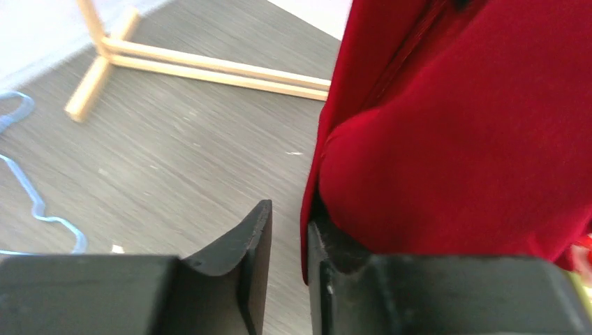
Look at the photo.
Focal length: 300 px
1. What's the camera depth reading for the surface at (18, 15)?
513 mm
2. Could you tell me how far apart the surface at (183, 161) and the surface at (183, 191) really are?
52 mm
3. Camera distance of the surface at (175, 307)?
43 mm
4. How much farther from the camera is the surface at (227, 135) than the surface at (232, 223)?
73 mm
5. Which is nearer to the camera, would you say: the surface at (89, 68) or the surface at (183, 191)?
the surface at (183, 191)
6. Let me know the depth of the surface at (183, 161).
468 mm
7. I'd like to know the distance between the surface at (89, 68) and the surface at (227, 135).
277 mm
